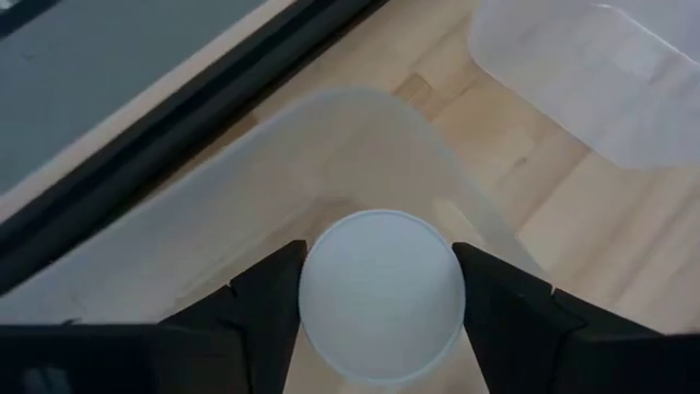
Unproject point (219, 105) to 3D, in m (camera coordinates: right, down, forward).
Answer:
(-0.060, -0.043, 0.158)

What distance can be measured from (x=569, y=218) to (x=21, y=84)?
26.9 cm

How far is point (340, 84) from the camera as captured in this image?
17.4 cm

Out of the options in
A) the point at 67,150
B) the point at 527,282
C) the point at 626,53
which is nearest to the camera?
the point at 527,282

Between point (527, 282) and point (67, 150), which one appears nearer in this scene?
point (527, 282)

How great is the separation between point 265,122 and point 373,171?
0.056m

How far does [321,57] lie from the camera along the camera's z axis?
17.7 cm

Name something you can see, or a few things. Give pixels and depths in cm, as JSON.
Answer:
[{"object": "bottle", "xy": [381, 293], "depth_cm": 9.0}]

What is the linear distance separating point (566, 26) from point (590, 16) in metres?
0.017

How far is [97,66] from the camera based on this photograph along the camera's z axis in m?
0.167

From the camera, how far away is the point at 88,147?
0.157 metres

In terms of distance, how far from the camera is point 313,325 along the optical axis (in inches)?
3.57

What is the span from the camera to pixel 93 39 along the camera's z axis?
0.170 metres

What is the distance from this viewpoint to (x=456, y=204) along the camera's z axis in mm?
169

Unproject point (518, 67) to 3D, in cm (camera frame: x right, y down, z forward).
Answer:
(8.7, -7.0, 18.4)

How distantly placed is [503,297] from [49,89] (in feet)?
0.684

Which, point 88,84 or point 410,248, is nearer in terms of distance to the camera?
point 410,248

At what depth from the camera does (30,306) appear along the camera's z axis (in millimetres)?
146
